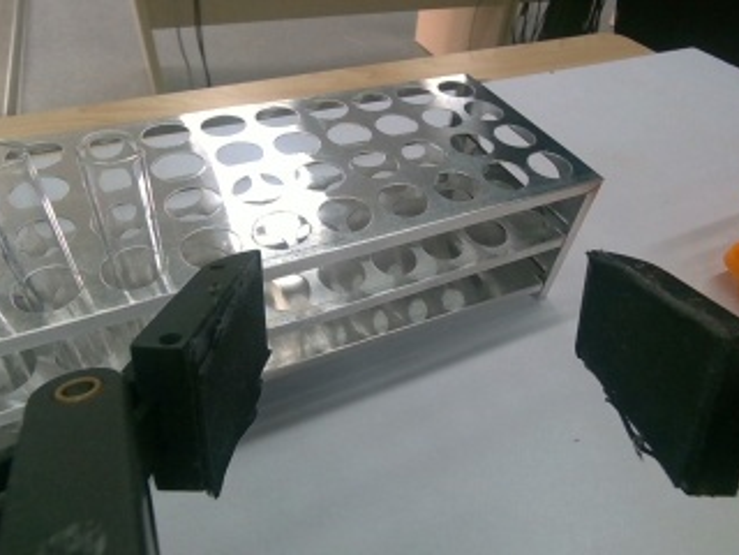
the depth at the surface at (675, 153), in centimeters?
36.7 centimetres.
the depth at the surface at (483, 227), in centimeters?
21.4 centimetres.
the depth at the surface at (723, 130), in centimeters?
39.8 centimetres.
